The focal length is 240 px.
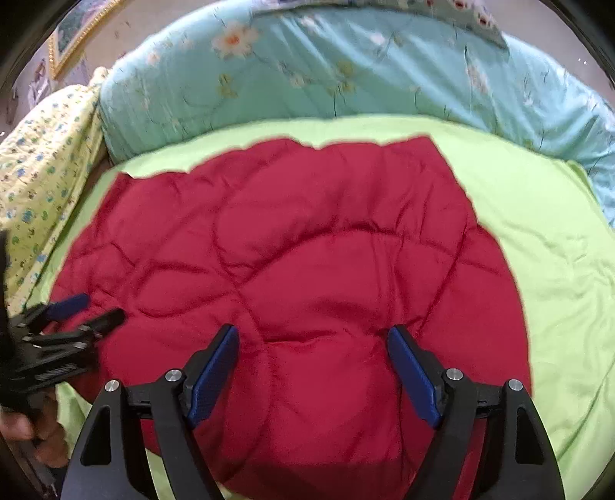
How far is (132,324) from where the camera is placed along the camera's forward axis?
0.122 meters

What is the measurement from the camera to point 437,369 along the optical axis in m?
0.073

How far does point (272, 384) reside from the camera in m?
0.097

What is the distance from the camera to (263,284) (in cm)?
12.7

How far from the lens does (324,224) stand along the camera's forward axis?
14.4 centimetres

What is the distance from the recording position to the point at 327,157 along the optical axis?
0.185 metres

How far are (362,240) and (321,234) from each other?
0.083 ft

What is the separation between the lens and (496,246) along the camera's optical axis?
4.97 inches

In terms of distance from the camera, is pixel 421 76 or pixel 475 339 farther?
pixel 421 76

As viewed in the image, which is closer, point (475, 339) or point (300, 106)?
point (475, 339)

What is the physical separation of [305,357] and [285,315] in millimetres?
23

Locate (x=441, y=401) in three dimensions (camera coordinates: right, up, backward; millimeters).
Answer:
(43, -46, -60)

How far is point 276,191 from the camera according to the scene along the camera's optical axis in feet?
0.550

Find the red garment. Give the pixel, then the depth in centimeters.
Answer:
(308,269), 12.8 centimeters

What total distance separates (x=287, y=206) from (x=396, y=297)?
89mm

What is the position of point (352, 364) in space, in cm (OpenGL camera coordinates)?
(1.8, -4.6, -9.9)

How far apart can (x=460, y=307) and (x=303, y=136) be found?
41.8cm

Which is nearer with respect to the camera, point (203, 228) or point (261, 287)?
point (261, 287)
